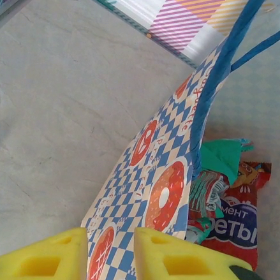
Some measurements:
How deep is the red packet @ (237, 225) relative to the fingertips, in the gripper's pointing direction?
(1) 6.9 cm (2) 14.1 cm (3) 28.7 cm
2
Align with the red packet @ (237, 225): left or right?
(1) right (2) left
1
